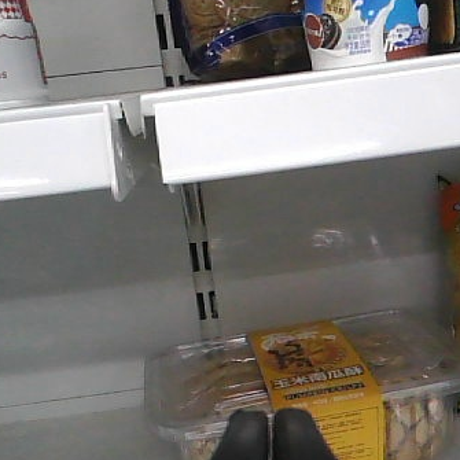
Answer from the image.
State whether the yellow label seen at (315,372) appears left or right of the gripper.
right

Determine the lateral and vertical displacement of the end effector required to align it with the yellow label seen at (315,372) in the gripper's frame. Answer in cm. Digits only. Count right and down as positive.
(3.6, 15.8)

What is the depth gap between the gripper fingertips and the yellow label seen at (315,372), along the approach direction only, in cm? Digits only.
32.4

